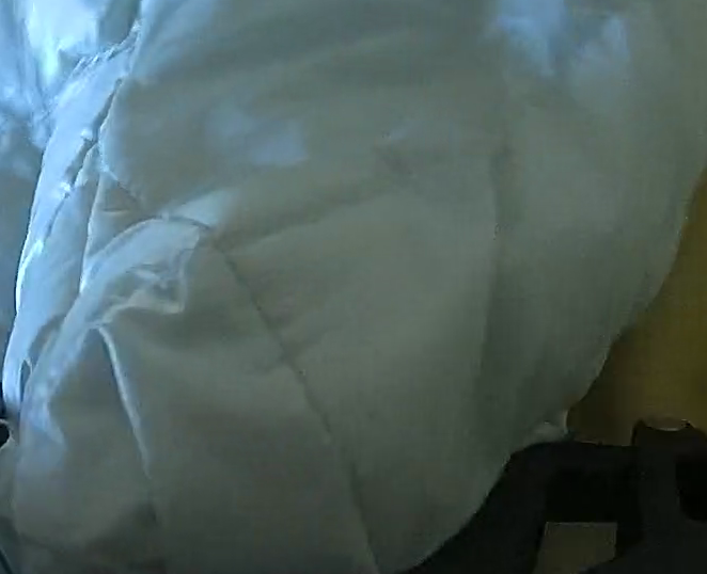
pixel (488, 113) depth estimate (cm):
8.2
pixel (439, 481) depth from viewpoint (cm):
7.1
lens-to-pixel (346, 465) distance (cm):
6.5
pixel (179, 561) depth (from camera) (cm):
6.3
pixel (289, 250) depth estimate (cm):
7.0
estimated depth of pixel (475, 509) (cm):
7.7
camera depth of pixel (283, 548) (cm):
6.4
